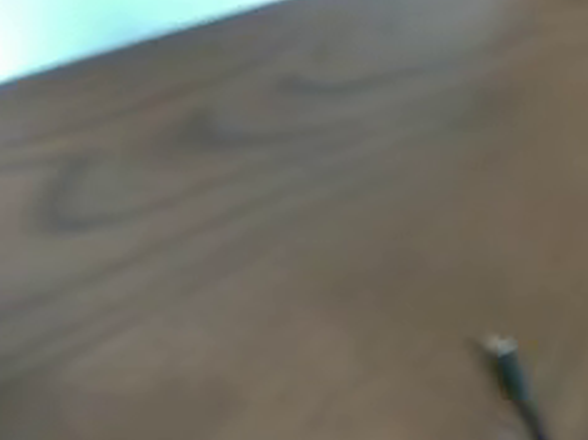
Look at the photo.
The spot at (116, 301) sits 369 millimeters from the camera.
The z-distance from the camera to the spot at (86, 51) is 479 millimeters.
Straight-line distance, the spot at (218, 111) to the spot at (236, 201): 70 millimeters.
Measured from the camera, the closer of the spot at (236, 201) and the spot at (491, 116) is the spot at (236, 201).
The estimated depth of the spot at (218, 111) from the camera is 469 millimeters.
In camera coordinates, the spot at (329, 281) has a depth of 399 millimeters.
